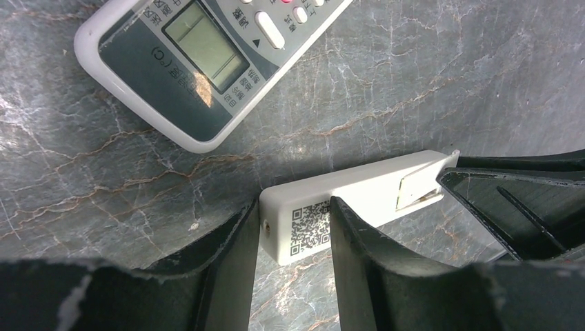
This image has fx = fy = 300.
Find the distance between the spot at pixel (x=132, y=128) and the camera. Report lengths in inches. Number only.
4.3
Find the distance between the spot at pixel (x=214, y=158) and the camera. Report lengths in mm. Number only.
131
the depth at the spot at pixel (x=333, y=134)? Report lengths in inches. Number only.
6.5
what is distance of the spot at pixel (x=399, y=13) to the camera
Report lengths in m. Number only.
0.161
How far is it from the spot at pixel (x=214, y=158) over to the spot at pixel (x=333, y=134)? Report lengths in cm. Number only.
6.7
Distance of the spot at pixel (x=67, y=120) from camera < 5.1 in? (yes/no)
Yes
